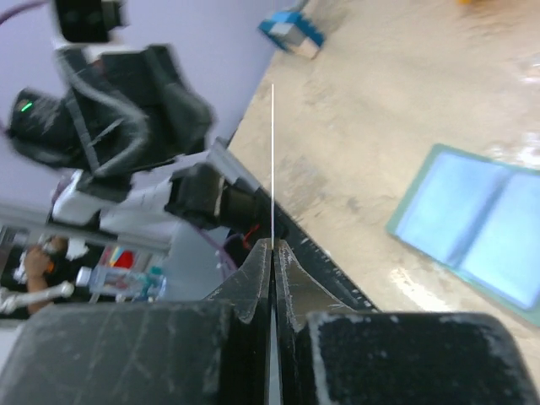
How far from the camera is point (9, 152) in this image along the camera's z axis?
24.04 inches

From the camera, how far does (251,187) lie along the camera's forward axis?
60.0 cm

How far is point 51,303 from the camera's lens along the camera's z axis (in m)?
1.44

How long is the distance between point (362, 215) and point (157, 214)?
304 mm

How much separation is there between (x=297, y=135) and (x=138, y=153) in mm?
343

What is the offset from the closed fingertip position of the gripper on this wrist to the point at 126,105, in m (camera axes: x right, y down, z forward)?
(-0.095, -0.083, 0.061)

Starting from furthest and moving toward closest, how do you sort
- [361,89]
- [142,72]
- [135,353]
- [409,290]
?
[361,89]
[409,290]
[142,72]
[135,353]

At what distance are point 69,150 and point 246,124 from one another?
413mm

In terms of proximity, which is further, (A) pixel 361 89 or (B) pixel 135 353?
(A) pixel 361 89

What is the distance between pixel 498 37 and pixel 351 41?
0.718 feet

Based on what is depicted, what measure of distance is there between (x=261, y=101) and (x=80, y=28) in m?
0.42

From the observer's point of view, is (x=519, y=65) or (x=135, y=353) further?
(x=519, y=65)

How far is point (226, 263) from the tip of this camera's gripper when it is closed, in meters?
0.46

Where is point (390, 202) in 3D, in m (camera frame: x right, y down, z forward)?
(0.125, -0.006, 0.365)

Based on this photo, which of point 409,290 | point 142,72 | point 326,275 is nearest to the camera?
point 142,72

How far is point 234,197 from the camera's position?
0.51 meters

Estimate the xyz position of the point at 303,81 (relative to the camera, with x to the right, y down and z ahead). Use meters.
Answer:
(0.045, -0.216, 0.565)

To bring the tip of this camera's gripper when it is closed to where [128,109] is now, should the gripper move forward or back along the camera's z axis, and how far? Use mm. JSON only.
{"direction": "forward", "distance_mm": 59}

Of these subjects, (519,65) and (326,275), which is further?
(326,275)

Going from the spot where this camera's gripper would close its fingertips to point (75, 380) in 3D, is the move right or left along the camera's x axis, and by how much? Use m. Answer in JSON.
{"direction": "left", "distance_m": 0.017}

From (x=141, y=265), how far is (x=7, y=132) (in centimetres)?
84.9

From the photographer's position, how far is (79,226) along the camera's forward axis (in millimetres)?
565

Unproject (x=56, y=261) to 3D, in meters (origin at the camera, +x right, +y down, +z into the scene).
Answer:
(-0.968, 0.238, 1.440)

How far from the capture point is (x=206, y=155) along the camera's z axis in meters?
0.80

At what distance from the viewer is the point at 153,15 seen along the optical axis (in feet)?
1.97

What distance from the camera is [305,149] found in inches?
20.07

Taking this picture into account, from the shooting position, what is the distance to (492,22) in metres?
0.33
